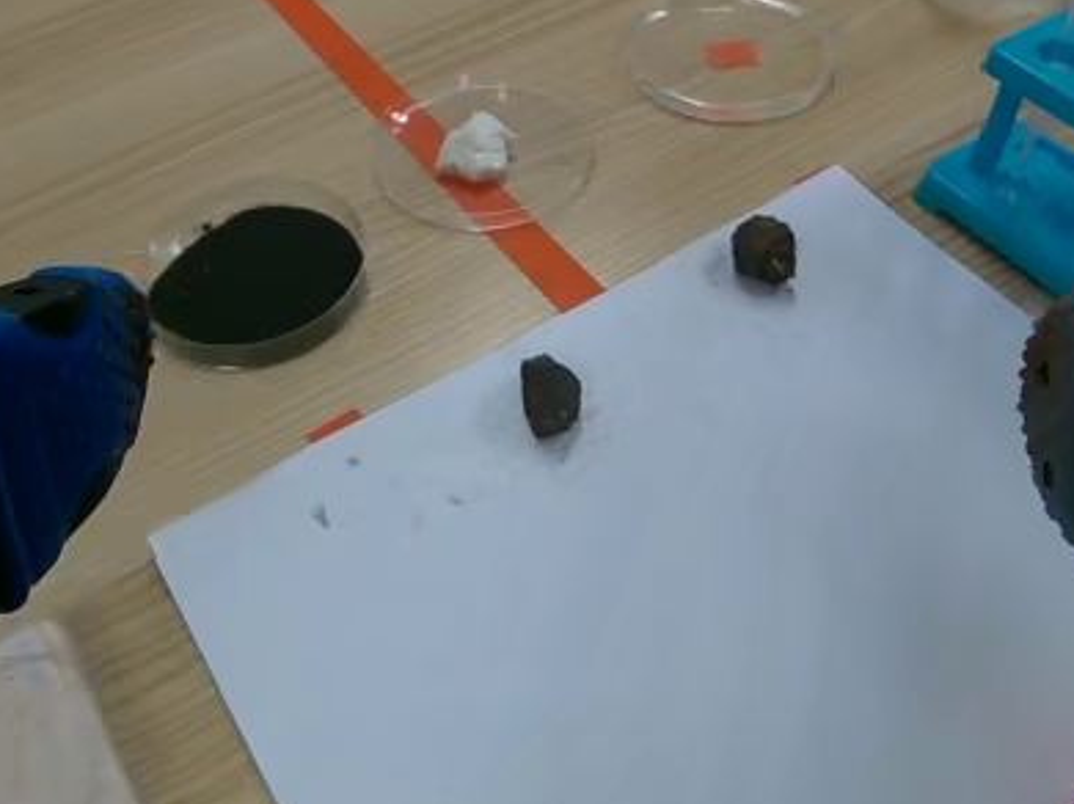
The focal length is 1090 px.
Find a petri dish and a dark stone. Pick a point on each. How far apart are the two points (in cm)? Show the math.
Petri dish: pixel (733, 59), depth ~ 49.1 cm
Dark stone: pixel (549, 384), depth ~ 35.4 cm
Difference in the image plane ~ 16.8 cm
Depth difference = 49.1 - 35.4 = 13.7 cm
Total distance = sqrt(difference in the image plane**2 + depth difference**2) = sqrt(16.8**2 + 13.7**2) = 21.7 cm
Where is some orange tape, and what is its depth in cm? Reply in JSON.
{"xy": [543, 260], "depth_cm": 41.4}
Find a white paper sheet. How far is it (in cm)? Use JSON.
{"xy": [733, 667], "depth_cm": 30.5}
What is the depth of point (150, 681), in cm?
31.2
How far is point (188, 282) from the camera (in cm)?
41.4
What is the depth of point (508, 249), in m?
0.420
